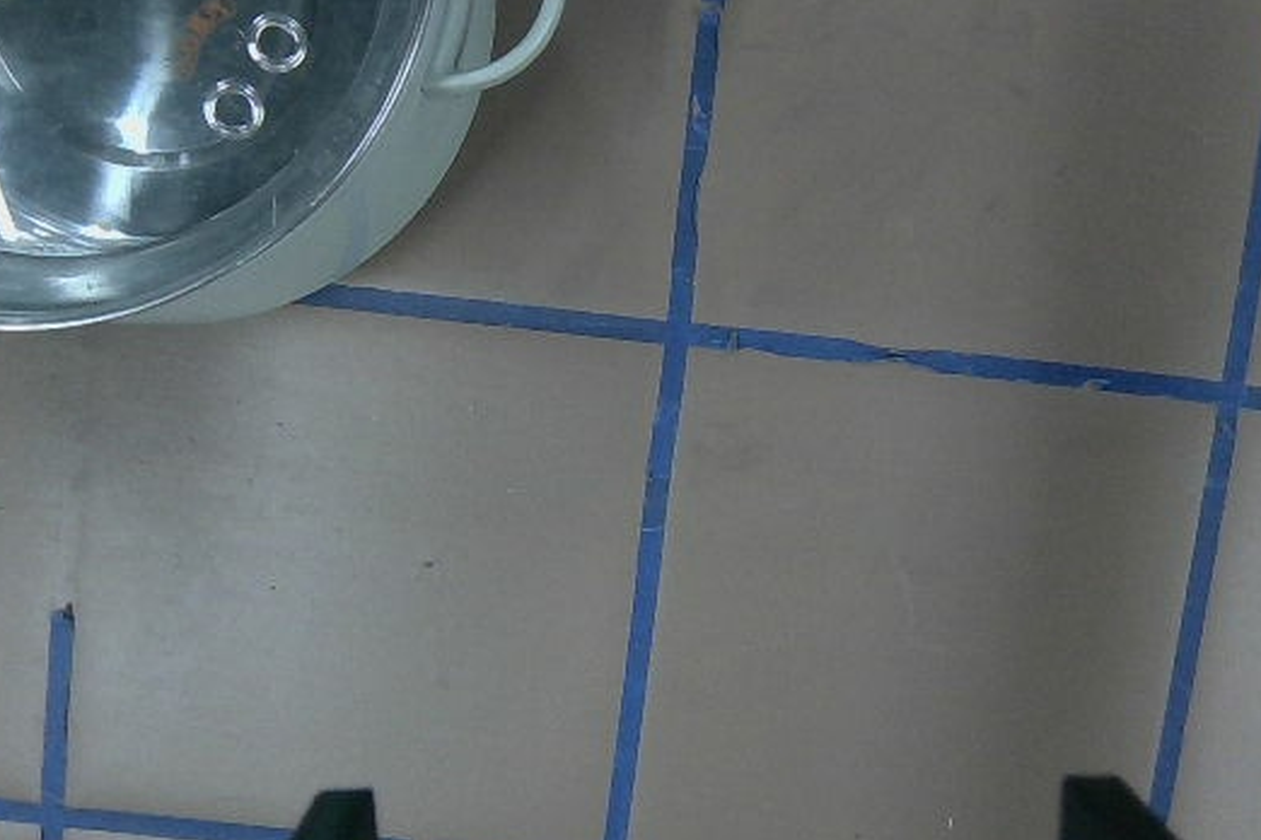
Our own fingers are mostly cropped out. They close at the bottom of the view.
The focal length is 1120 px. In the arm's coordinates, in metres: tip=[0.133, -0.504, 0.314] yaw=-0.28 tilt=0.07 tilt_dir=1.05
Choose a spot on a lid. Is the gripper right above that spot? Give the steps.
Lid: pixel (114, 39)
Going straight down, the gripper lands at: (646, 507)
Error right in the image ≈ -0.164 m
Error up in the image ≈ 0.166 m
Image right, in the arm's axes = (cos(yaw), sin(yaw)) = (cos(-0.28), sin(-0.28)) = (0.961, -0.276)
Image up, in the arm's axes = (-sin(yaw), cos(yaw)) = (0.276, 0.961)
Move = error right × image right + error up × image up = -0.164 × (0.961, -0.276) + 0.166 × (0.276, 0.961) = (-0.112, 0.205) m
Goal = tip + move = (0.133, -0.504) + (-0.112, 0.205) = (0.021, -0.299) m
Distance to move = √((-0.112)² + 0.205²) = 0.234 m
Lined up (within 0.02 m)? 0.234 ≥ 0.02, so no
